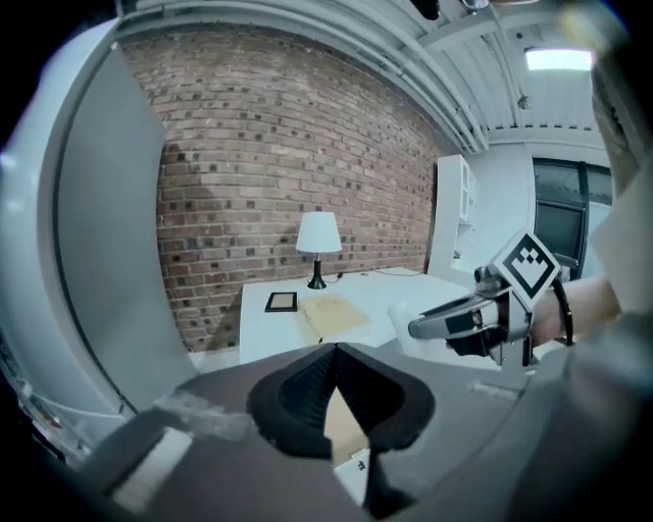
What is the depth value of the spot at pixel (234,269)?
69.0 cm
What is the depth value of the spot at pixel (219,226)?
61.5 cm
What is the depth value of the spot at pixel (367,272)?
105.0 cm
What is the depth value of the spot at pixel (465,244)?
165.6 cm
What is the depth value of the spot at pixel (428,253)?
153.5 cm
